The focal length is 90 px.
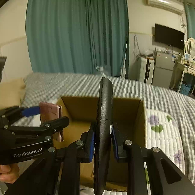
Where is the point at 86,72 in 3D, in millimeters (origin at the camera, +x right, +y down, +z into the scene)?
(-255, -579, 2117)

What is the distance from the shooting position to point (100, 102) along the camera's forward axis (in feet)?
0.379

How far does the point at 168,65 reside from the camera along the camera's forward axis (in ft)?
4.273

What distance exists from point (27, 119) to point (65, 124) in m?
0.280

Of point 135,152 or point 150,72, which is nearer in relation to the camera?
point 135,152

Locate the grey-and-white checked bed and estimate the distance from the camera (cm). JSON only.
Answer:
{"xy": [178, 102], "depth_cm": 30.8}

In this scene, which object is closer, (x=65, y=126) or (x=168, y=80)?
(x=65, y=126)

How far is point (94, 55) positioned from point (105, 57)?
295 millimetres

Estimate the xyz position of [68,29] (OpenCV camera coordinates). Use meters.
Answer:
(-0.508, -1.163, 1.225)

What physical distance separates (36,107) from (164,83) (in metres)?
2.023

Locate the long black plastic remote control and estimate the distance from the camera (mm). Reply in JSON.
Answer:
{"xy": [104, 120], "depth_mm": 103}

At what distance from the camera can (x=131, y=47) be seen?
174.1cm

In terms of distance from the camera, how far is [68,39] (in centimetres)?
128.7

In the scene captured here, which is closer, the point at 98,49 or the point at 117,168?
the point at 117,168

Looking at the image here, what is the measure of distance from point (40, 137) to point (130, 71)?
223.9cm

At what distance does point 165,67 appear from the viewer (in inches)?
52.72

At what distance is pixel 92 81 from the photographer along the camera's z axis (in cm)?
50.4

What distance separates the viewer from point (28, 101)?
366 millimetres

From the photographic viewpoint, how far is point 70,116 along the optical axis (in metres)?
0.302
